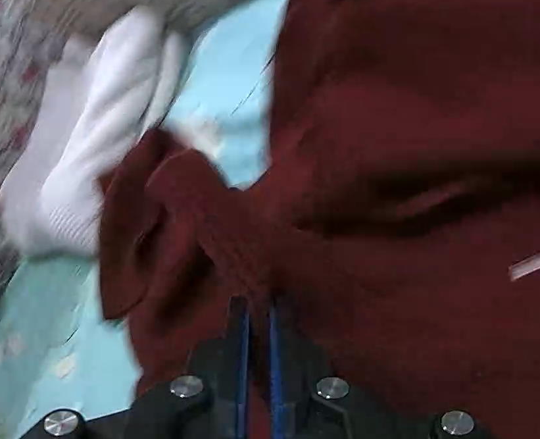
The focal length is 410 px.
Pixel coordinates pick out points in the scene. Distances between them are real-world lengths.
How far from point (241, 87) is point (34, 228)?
33.9 cm

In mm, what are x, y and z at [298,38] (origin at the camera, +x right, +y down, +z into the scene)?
(20, -120, 249)

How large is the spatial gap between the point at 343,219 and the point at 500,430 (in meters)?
0.118

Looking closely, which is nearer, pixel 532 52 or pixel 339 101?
pixel 532 52

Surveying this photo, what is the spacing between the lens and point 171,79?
0.474 m

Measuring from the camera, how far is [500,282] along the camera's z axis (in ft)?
0.456

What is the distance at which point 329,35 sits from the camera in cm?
21.3

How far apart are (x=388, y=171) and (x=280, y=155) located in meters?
0.082

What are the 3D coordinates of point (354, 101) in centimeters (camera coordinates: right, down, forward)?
(4.3, -6.0, 19.8)

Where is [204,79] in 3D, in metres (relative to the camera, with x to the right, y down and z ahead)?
(-0.067, -0.145, 0.397)

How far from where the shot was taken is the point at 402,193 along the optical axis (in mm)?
172

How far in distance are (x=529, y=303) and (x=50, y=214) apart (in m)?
0.465

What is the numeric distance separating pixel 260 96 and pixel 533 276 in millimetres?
256

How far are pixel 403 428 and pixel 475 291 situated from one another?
3.60 inches

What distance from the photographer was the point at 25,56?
0.556 m

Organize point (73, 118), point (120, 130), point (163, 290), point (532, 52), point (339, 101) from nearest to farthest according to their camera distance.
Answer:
point (532, 52) → point (339, 101) → point (163, 290) → point (120, 130) → point (73, 118)

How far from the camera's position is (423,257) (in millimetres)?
161

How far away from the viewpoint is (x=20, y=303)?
520 millimetres

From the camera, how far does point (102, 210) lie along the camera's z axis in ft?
1.181

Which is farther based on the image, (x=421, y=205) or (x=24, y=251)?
(x=24, y=251)

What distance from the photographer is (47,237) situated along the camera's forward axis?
0.474 m

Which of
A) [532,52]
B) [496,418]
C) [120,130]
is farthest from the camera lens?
[120,130]
